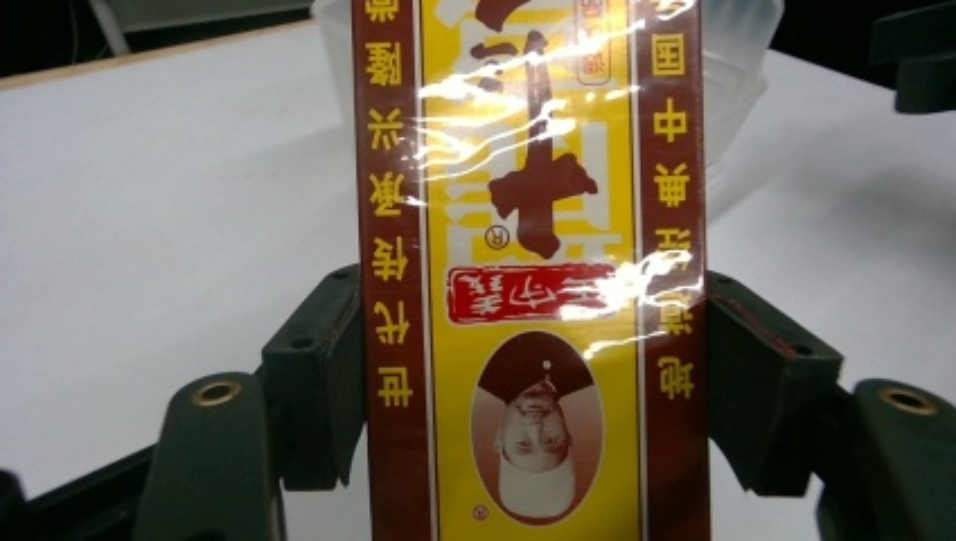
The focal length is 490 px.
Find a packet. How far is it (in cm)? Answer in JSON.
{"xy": [528, 116], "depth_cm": 8.3}
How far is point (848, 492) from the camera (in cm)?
6.1
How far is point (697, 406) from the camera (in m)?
0.08
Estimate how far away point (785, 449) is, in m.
0.07
